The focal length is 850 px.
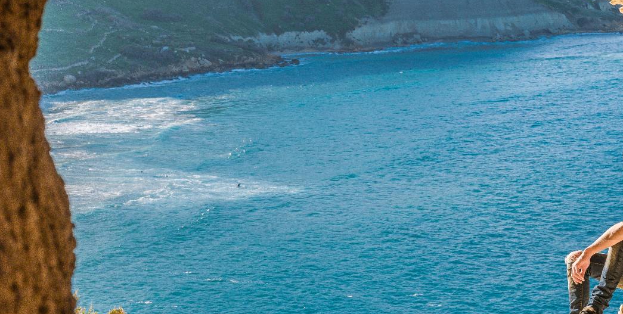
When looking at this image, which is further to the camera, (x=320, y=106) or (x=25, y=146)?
(x=320, y=106)

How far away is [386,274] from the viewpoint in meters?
38.1

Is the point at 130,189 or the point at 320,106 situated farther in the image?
the point at 320,106

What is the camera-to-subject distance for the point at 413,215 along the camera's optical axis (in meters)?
45.1

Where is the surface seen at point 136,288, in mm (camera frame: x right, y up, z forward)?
(-7624, -5753, 36662)

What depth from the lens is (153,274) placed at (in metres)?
38.3

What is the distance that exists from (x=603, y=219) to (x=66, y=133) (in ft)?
136

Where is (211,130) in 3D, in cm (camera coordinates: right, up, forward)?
(-791, 207, 6696)

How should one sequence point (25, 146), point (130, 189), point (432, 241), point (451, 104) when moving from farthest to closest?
point (451, 104)
point (130, 189)
point (432, 241)
point (25, 146)

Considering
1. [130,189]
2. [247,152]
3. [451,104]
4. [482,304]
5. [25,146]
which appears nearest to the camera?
[25,146]

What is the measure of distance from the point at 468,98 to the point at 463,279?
40681 millimetres

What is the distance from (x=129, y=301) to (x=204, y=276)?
4060mm

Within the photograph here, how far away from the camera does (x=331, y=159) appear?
189 ft

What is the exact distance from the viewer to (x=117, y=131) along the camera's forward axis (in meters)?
66.3

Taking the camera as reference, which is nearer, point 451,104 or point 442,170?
point 442,170

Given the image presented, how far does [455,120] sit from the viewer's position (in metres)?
67.4

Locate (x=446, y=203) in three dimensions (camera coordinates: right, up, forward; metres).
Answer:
(7.40, -2.55, 46.37)

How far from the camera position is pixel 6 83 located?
299 centimetres

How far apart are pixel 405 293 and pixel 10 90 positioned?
110ft

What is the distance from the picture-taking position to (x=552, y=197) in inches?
1793

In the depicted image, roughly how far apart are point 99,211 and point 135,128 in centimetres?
2193

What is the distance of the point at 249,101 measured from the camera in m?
78.1

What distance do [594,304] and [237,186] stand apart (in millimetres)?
45918
